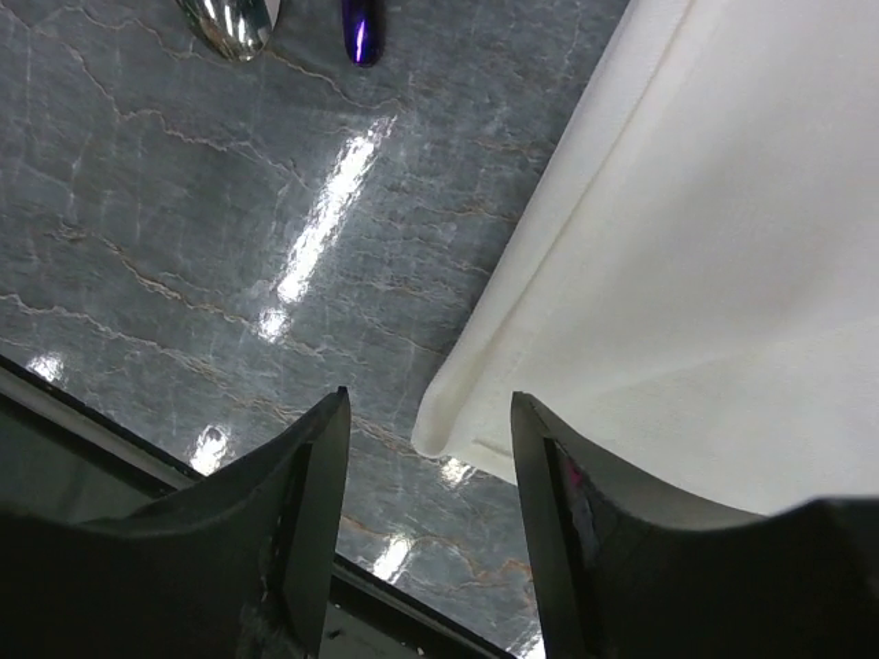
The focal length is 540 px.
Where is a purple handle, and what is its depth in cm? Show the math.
Position in the image: (359, 48)
Endpoints: (344, 33), (382, 33)
Span in the image = 382 − 344 = 38 px
Physical span ≈ 1.2 cm
Distance = focal length × physical span ÷ span in the image = 540 × 1.2 ÷ 38 = 17.1 cm
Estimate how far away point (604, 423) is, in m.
0.196
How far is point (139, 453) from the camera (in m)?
0.225
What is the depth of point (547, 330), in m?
0.189
